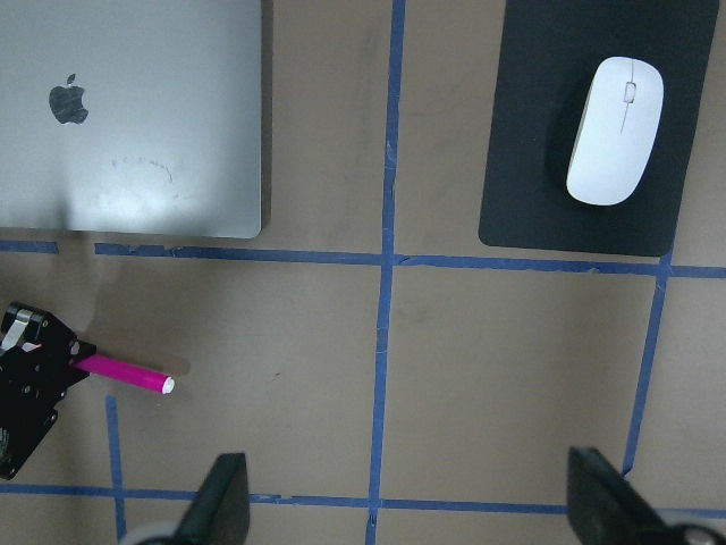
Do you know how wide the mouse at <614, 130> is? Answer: That'd be about 6.1 cm.
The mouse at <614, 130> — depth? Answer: About 40.2 cm.
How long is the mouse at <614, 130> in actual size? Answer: It comes to about 11.3 cm.
